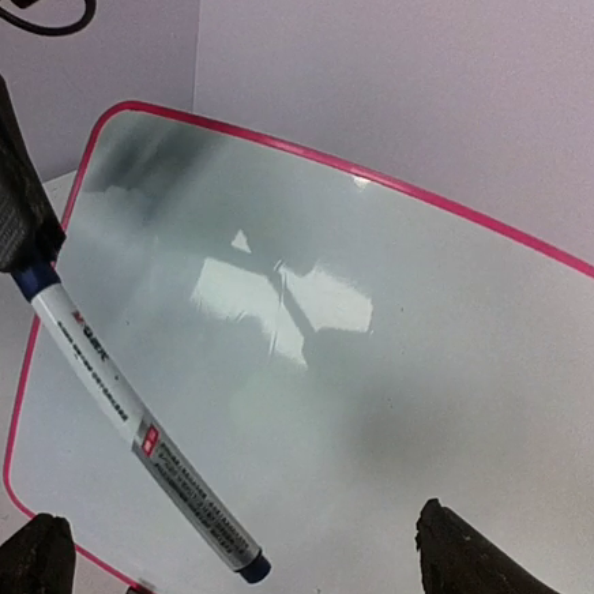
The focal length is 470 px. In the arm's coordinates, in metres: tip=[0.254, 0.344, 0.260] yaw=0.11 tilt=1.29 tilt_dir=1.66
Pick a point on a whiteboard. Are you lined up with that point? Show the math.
Whiteboard: at (428, 360)
Spot straight below the gripper: (238, 576)
Offset right in the picture ≈ 0.095 m
Offset up in the picture ≈ 0.107 m
Picture right, in the arm's axes = (cos(yaw), sin(yaw)) = (cos(0.11), sin(0.11)) = (0.994, 0.110)
Picture up, in the arm's axes = (-sin(yaw), cos(yaw)) = (-0.110, 0.994)
Move = offset right × picture right + offset up × picture up = 0.095 × (0.994, 0.110) + 0.107 × (-0.110, 0.994) = (0.083, 0.117) m
Target = tip + move = (0.254, 0.344) + (0.083, 0.117) = (0.337, 0.461) m
Distance to move = √(0.083² + 0.117²) = 0.143 m
Lined up (within 0.02 m)? 0.143 ≥ 0.02, so no
